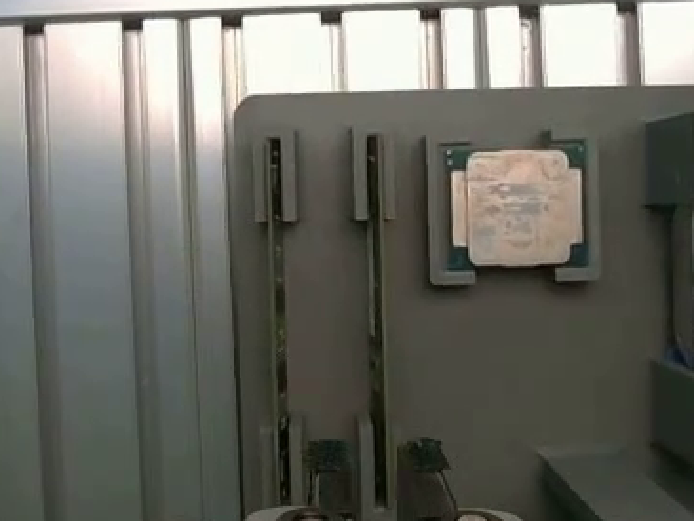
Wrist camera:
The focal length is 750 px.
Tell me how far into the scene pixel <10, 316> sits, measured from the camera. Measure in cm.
29.7 cm

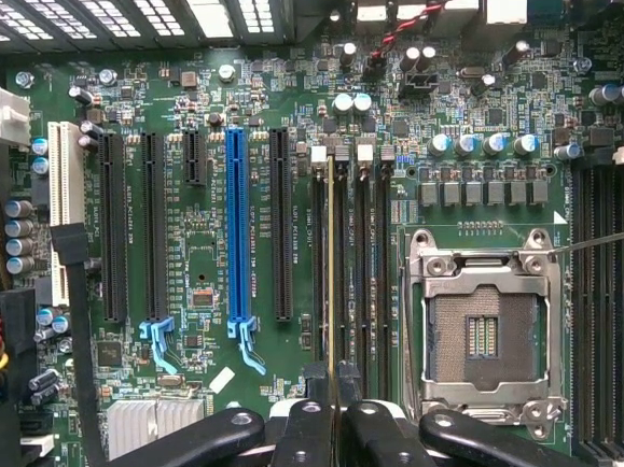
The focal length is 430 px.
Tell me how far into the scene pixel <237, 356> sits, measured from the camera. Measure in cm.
20.9 cm

